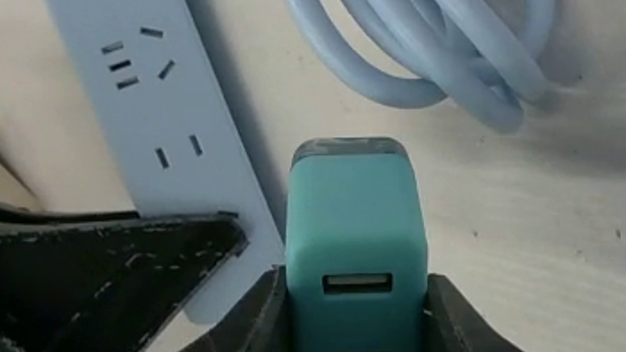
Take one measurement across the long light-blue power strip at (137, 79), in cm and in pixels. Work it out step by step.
Actual span ≈ 4.4 cm
Edges: (89, 99), (204, 53)
Span in the image = √((204 - 89)² + (99 - 53)²) = 124 px
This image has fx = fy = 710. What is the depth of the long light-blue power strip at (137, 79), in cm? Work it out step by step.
Distance = focal length · actual span / span in the image = 710 · 4.4 / 124 = 25.2 cm
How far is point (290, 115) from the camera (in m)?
0.25
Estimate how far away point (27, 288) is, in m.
0.23
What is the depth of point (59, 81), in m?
0.36
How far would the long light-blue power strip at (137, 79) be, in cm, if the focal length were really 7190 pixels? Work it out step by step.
Distance = focal length · actual span / span in the image = 7190 · 4.4 / 124 = 255.1 cm
